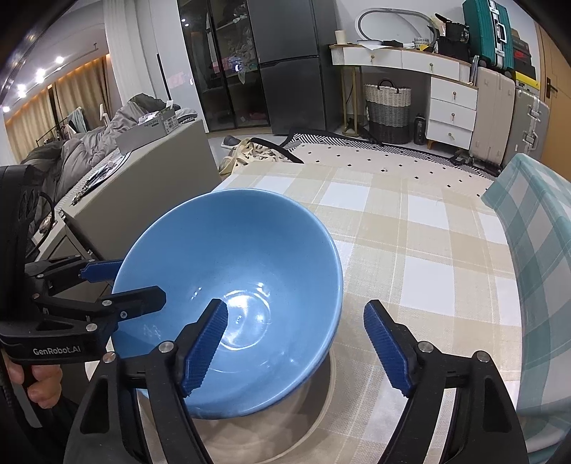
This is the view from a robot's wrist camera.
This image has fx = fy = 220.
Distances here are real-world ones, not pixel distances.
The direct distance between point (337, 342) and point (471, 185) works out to 131.6 cm.
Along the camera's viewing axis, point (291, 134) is 157.2 cm out.
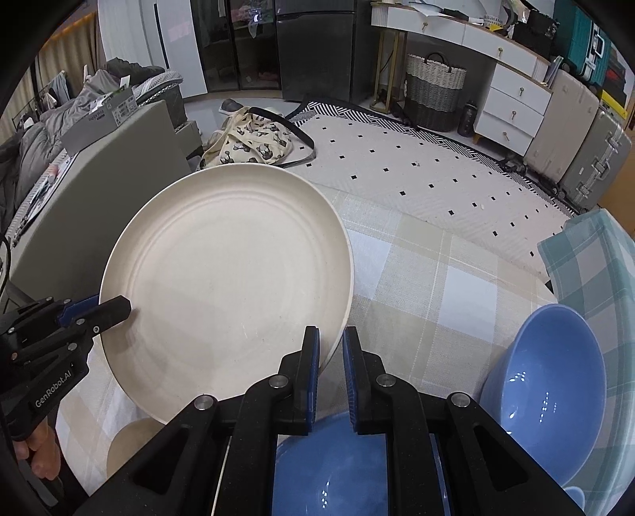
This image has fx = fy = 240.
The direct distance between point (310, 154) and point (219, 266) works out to 90.0 cm.
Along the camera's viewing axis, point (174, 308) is 15.3 cm out.
